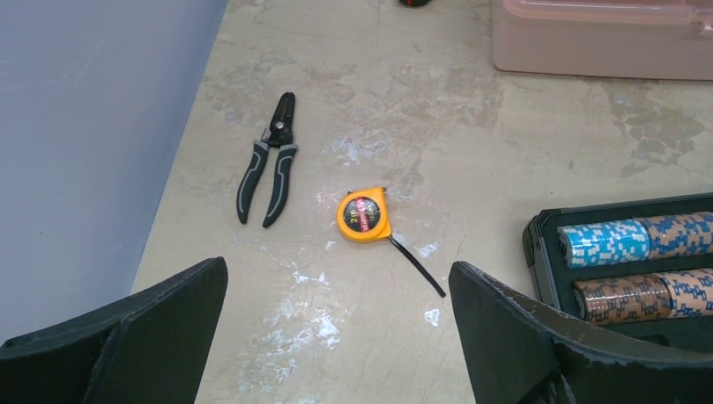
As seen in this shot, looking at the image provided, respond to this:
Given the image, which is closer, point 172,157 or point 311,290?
point 311,290

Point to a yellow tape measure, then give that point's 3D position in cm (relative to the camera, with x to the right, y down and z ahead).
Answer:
[363,215], at (0.8, 1.5, 41.0)

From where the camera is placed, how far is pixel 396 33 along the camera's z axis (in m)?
0.510

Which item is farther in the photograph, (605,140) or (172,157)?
(172,157)

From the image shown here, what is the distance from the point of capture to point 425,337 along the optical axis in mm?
385

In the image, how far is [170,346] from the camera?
0.102m

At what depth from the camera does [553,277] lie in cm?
34.3

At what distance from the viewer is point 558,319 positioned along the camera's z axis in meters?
0.088

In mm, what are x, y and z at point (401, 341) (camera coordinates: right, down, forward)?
(46, 142, 386)

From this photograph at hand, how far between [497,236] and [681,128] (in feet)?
0.831

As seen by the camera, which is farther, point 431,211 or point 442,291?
point 431,211

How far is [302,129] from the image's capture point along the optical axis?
0.475 meters

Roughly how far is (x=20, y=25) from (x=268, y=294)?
0.319 m

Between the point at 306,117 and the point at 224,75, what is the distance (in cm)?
13.7

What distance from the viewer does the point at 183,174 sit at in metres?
0.469

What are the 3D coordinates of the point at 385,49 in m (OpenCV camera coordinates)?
(0.039, -0.202, 0.503)

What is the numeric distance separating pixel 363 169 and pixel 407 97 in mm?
111

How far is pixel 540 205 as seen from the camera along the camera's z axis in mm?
419
